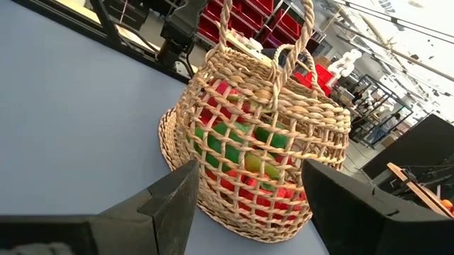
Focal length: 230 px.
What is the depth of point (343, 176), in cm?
8.2
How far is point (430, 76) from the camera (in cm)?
463.5
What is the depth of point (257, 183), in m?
0.288
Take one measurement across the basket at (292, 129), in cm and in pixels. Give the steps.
Real span ≈ 29.2 cm
Edge pixels: (213, 218), (311, 28)
Apparent span = √((311 - 213)² + (218 - 28)²) = 214 px
